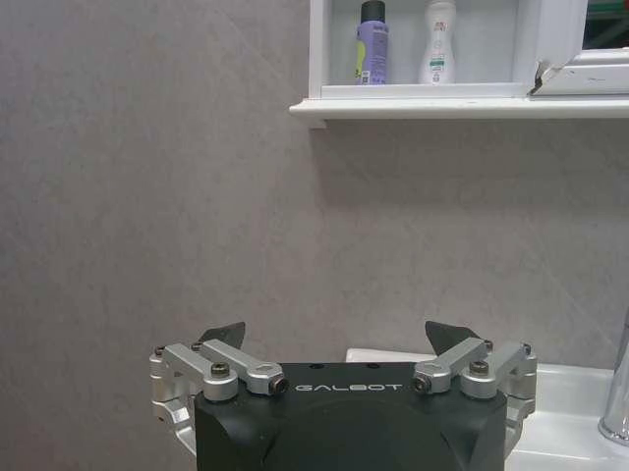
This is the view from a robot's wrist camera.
I want to know how far pixel (x=401, y=76) is from the camera. Measure in cm. A rough figure will do.
59
Depth reading at pixel (x=174, y=160)? Measure in cm. A rough figure will do.
68
Looking from the camera, how much further away is pixel (x=13, y=303) than pixel (x=336, y=15)? Measure in cm. A rough figure will do.
19
Judging from the image, how far is pixel (x=13, y=303) from pixel (x=263, y=28)? Measure in cm. A rough figure will do.
73
Distance between pixel (x=174, y=160) and pixel (x=336, y=15) please
Measure in cm. A rough figure will do.
36
Pixel (x=200, y=240) to pixel (x=401, y=76), how far? Measure in cm. A rough figure will do.
43
Judge whether pixel (x=200, y=240) lies more than 40 centimetres away from the camera. (yes/no)
yes
